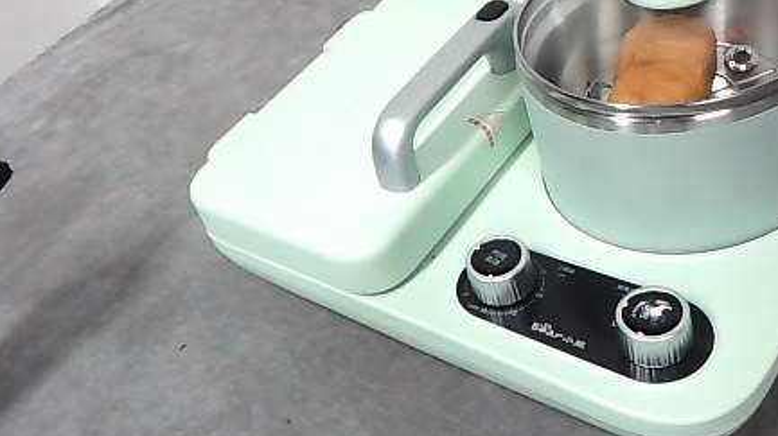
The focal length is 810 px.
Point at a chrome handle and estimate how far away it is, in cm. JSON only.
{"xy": [486, 34], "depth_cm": 45.3}
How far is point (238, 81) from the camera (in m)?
0.74
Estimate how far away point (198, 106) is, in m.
0.73
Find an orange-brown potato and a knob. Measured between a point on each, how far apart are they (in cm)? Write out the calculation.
Orange-brown potato: pixel (665, 61), depth ~ 37.6 cm
Knob: pixel (654, 320), depth ~ 36.3 cm
Difference in the image plane ~ 12.0 cm
Depth difference = 37.6 - 36.3 = 1.3 cm
Distance = sqrt(difference in the image plane**2 + depth difference**2) = sqrt(12.0**2 + 1.3**2) = 12.1 cm
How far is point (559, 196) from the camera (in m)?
0.43
